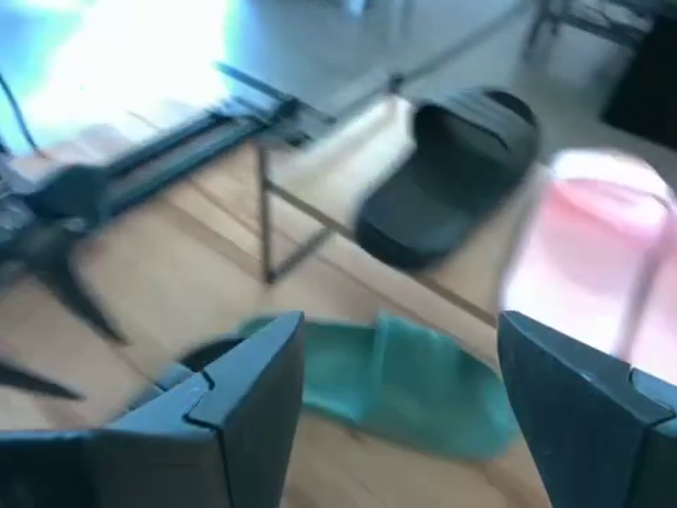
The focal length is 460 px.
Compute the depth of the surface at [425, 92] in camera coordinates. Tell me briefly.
2.424 metres or so.
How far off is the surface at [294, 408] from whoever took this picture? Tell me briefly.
Around 0.091 metres.
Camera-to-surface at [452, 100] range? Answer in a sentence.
The depth is 0.392 metres.
